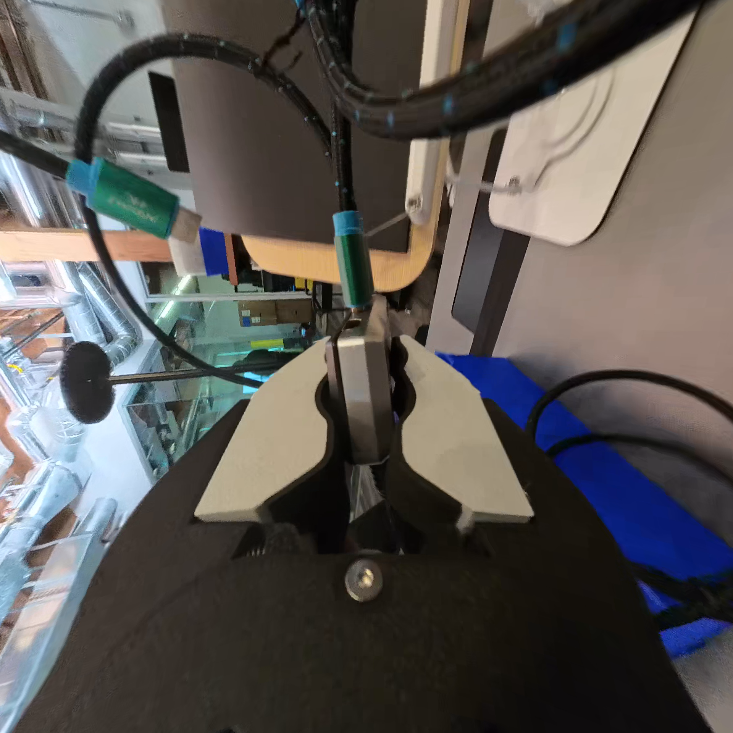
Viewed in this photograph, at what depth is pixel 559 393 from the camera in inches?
12.13

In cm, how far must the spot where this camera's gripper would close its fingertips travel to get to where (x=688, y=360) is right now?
25.6

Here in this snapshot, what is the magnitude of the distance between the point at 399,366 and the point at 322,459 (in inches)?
1.96

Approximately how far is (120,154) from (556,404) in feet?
14.746

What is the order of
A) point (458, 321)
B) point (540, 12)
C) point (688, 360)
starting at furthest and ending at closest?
point (458, 321) > point (540, 12) > point (688, 360)

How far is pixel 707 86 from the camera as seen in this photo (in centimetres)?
20.7

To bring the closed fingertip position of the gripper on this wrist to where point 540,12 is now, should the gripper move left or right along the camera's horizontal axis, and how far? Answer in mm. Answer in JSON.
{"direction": "right", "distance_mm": 157}

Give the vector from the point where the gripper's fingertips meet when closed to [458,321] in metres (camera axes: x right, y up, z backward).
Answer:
(0.152, 0.064, -0.367)

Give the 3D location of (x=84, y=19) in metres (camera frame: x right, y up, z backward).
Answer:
(-2.548, 3.135, -2.780)

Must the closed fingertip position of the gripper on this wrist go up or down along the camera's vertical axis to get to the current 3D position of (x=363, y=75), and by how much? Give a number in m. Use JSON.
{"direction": "up", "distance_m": 0.216}

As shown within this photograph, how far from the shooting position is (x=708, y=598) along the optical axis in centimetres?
14.5

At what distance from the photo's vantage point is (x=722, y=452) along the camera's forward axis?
0.710 ft

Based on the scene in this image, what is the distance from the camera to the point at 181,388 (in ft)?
14.491

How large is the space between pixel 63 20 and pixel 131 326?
2.727 meters

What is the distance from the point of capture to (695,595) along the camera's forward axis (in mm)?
147

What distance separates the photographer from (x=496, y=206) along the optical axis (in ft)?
1.303

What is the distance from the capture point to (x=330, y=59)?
0.068 meters

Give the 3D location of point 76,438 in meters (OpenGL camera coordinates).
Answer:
(-2.427, -0.602, -2.574)

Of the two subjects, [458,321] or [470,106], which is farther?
[458,321]

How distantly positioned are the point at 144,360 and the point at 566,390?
4.047 metres

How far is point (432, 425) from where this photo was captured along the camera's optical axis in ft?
0.272

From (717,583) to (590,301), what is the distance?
0.744 ft

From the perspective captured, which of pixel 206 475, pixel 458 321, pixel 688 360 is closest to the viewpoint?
pixel 206 475

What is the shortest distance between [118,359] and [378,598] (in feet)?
12.238

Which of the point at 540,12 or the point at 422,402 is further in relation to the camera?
the point at 540,12

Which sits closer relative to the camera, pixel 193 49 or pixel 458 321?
pixel 193 49

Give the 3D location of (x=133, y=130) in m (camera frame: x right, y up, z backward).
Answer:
(-2.346, 2.376, -3.095)
